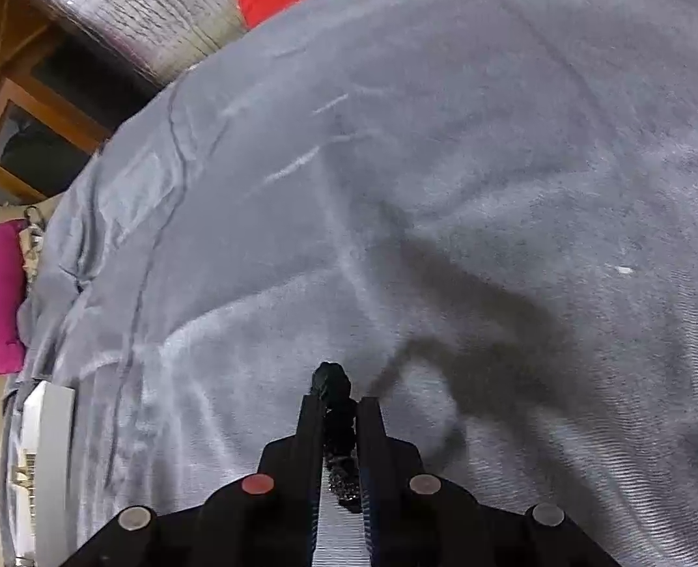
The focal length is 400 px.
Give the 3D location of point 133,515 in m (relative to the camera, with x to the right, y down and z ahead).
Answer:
(-0.045, 0.048, 0.064)

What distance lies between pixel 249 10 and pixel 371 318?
0.69 meters

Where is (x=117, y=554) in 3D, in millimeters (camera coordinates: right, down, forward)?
(-43, 51, 53)

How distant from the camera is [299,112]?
357mm

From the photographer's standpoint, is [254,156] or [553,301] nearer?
[553,301]

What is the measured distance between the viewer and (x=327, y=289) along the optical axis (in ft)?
0.71

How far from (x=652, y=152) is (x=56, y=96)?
107.8cm

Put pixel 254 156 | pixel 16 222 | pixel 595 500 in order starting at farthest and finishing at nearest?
pixel 16 222 > pixel 254 156 > pixel 595 500

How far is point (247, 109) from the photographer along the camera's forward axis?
0.46 metres

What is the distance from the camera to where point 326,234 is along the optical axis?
23.8 centimetres

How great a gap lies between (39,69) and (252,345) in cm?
98.0

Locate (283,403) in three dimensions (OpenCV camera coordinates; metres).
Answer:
(-0.033, 0.061, 0.197)

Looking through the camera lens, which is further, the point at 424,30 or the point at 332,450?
the point at 424,30

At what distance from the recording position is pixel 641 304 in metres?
0.12

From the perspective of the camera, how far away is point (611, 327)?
0.12 meters

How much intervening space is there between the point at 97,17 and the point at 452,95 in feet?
3.18

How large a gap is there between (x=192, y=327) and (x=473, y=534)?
0.27 metres

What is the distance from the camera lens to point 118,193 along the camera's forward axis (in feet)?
1.84

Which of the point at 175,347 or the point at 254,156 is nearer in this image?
the point at 175,347

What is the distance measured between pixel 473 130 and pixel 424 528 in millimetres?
202

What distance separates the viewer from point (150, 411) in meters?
0.28

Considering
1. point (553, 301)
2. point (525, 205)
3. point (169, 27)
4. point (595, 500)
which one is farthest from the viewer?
point (169, 27)

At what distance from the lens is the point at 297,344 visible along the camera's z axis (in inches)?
8.28
